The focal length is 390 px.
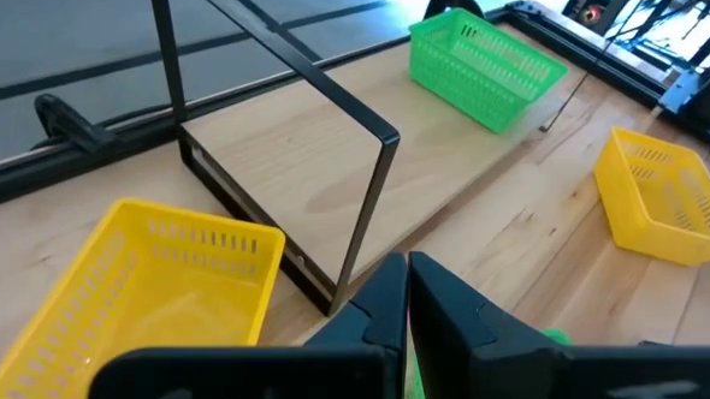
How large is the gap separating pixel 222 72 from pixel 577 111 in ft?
5.503

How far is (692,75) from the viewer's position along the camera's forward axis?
69.0cm

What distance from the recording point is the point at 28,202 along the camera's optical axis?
1.014 feet

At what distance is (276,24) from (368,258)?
2.246 metres

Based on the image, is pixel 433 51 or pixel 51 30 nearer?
pixel 433 51

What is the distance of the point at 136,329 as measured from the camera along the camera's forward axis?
0.862 feet

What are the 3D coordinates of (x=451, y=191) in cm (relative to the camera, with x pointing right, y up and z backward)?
(8.7, 0.7, -34.6)

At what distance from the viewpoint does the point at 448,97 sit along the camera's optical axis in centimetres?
43.3

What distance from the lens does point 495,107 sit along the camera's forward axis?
15.69 inches

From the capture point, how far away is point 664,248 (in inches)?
15.22

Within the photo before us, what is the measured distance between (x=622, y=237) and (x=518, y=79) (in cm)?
21.7

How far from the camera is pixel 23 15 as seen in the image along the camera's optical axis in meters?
1.863

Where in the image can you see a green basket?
(484, 64)

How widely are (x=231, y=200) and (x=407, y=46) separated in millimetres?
317

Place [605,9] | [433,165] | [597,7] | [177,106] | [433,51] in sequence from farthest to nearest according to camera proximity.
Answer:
[597,7], [605,9], [433,51], [433,165], [177,106]

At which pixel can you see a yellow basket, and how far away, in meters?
(161, 281), 0.286 meters

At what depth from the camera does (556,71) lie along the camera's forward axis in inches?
17.19

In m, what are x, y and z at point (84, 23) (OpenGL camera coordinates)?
(-1.296, 0.847, -1.909)

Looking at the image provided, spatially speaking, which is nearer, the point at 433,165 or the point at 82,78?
the point at 433,165
